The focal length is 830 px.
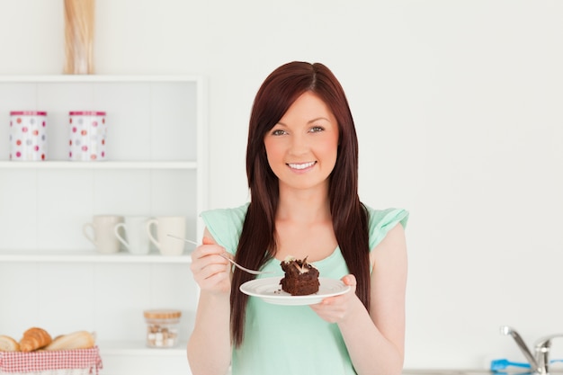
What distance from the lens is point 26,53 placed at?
2.53 metres

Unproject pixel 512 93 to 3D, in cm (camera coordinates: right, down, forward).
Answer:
(70, -28, 250)

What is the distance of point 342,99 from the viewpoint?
1.36m

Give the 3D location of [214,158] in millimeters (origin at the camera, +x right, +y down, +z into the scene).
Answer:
(-203, -87, 2516)

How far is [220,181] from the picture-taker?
252cm

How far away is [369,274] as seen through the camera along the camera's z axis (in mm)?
1345

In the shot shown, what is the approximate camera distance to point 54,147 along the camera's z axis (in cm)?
253

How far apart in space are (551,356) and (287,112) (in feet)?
5.23

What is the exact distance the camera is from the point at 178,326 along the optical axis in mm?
2455

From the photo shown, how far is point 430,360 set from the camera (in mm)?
2521

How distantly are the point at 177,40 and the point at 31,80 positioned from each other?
444 millimetres

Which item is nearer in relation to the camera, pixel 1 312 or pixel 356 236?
pixel 356 236

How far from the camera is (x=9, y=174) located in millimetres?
2551

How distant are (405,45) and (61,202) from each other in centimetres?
115

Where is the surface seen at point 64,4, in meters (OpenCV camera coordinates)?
(-0.64, -0.53, 2.43)

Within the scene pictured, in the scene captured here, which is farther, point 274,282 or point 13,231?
point 13,231

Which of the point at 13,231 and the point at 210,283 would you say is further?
the point at 13,231

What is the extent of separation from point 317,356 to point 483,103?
1.40 meters

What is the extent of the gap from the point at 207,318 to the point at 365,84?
1337mm

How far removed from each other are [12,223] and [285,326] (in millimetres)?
1474

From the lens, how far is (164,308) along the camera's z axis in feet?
8.32
